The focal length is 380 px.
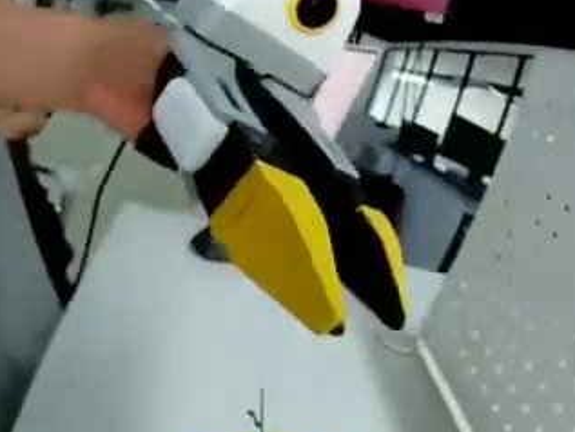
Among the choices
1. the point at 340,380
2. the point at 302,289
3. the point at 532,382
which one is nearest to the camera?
the point at 302,289

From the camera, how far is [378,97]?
5445 mm

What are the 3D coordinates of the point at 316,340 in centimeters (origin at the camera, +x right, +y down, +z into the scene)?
(3.1, 12.9, 38.7)

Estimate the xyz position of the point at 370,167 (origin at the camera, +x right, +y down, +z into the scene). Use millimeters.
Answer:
(654, -383, 2957)

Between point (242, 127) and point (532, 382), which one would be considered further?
point (532, 382)

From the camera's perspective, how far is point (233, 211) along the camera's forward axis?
116mm

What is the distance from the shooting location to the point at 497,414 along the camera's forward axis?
276 mm

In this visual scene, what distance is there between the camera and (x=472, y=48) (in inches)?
168.24

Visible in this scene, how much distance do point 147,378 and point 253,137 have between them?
0.762 ft

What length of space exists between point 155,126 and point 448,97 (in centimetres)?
506.5

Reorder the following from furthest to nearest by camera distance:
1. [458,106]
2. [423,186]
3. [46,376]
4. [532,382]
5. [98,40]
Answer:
[458,106] → [423,186] → [532,382] → [46,376] → [98,40]

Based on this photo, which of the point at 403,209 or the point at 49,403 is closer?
the point at 49,403

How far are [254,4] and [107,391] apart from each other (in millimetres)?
267

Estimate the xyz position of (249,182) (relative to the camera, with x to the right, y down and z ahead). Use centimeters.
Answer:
(-1.1, -1.0, 11.3)

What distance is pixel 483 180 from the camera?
242.0 centimetres

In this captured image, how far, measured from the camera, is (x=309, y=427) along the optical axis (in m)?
0.274

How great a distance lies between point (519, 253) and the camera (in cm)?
31.6

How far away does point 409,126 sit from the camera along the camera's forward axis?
9.273ft

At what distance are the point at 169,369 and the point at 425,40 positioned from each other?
5.756 m

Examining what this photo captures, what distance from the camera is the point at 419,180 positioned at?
7.942 feet

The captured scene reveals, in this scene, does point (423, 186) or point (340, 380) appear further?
point (423, 186)

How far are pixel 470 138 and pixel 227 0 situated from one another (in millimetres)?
2804

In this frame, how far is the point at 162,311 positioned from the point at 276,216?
28.5 cm
